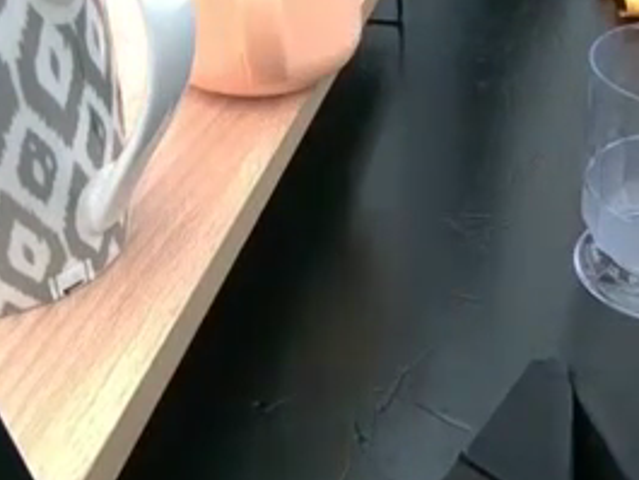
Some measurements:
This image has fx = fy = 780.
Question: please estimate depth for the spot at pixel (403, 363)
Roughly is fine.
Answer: ~25 cm

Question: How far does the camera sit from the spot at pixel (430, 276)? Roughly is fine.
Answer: ~29 cm

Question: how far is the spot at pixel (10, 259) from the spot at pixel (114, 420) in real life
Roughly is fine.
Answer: ~5 cm

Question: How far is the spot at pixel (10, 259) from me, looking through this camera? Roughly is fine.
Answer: ~21 cm

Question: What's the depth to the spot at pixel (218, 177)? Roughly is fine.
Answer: ~28 cm

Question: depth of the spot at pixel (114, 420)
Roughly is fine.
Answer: ~19 cm

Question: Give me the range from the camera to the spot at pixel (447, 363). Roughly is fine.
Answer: ~25 cm

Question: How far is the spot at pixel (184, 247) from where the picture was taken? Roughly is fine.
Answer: ~25 cm

